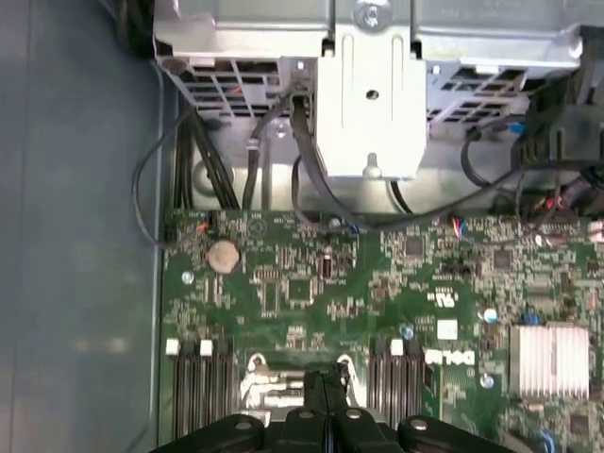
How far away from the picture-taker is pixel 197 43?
0.168 metres

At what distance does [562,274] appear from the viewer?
0.801 ft

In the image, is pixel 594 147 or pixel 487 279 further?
pixel 487 279

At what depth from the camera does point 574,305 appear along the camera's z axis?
0.243 meters

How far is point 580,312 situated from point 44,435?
0.982 feet

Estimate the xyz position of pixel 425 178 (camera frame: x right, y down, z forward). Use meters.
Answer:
(0.087, -0.037, 0.260)

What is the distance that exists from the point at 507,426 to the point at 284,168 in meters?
0.226

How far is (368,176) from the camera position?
0.539 feet

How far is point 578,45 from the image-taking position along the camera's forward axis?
0.551ft

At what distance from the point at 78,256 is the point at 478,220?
22.9 cm

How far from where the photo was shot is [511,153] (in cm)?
20.3

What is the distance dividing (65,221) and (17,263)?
0.029 m

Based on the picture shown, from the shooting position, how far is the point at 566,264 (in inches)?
9.67

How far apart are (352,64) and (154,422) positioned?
0.237 metres

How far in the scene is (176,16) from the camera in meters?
0.167

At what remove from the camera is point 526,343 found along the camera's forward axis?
23.3 centimetres

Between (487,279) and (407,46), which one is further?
(487,279)

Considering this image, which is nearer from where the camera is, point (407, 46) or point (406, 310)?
point (407, 46)

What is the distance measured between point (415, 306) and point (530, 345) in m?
0.075

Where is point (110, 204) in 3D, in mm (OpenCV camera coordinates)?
(-91, -13, 178)

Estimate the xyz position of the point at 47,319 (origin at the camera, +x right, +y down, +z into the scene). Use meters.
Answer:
(-0.091, 0.032, 0.133)

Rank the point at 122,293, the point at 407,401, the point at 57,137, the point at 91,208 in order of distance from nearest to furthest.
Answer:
the point at 57,137 → the point at 91,208 → the point at 122,293 → the point at 407,401

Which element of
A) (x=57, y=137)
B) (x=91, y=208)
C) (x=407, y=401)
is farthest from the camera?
(x=407, y=401)
